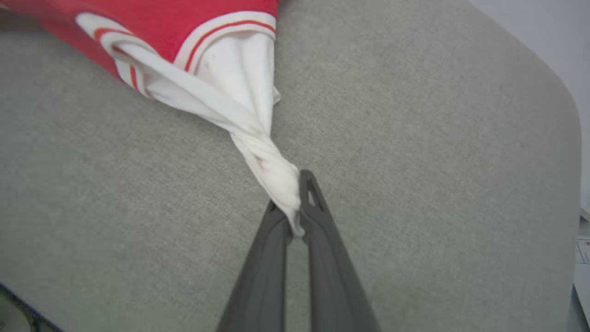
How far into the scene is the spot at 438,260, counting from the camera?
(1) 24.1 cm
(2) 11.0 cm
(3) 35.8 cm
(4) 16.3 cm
4
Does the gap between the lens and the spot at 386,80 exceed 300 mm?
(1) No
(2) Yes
1
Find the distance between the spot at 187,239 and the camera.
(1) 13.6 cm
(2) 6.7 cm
1
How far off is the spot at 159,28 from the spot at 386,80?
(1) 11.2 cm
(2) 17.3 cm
2
